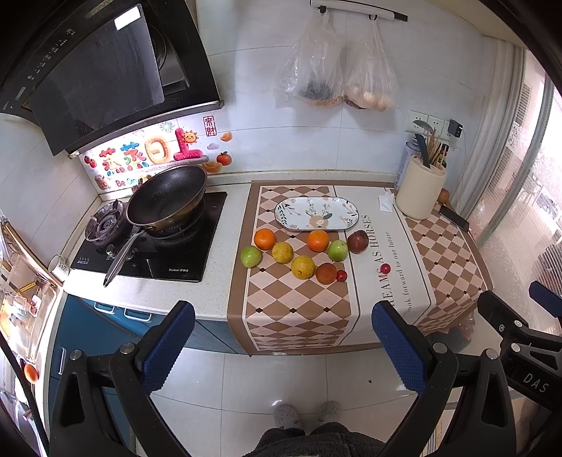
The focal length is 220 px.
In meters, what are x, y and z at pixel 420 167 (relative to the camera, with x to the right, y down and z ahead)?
(0.452, -0.235, 0.575)

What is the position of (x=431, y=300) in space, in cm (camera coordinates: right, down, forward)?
(42.5, 17.6, 49.0)

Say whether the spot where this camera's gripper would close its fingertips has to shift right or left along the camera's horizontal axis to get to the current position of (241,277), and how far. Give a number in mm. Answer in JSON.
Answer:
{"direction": "left", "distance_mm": 112}

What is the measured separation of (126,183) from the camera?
844 mm

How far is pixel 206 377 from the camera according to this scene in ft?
3.385

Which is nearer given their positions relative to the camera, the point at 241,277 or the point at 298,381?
the point at 241,277

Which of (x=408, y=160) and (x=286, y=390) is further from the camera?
(x=286, y=390)

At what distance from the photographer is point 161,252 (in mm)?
641

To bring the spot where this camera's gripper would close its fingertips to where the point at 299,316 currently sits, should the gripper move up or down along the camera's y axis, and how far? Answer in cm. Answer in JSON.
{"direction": "down", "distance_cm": 15.5}

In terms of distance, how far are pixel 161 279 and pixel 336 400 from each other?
3.547 ft

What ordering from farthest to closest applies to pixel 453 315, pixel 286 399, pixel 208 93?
1. pixel 286 399
2. pixel 453 315
3. pixel 208 93

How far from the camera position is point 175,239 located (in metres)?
0.659

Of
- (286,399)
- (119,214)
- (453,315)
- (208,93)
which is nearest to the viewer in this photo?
(208,93)

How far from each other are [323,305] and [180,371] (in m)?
1.119

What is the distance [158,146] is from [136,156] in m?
0.138

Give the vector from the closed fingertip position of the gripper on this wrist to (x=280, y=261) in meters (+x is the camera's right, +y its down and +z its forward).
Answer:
(-0.004, 0.027, 0.454)

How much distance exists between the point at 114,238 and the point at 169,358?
898 mm

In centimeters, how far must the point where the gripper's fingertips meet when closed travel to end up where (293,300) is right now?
41.7

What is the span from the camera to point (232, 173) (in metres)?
0.847

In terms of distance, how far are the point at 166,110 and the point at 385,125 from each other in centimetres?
76.9

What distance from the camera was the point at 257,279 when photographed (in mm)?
573

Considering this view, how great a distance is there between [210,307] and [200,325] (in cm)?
11.5

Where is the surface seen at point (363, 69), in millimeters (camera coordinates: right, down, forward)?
(235, -492, 448)

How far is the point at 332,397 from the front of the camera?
0.941 metres

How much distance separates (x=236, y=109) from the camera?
25.11 inches

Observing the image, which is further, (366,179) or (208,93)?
(366,179)

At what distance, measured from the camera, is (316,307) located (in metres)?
0.513
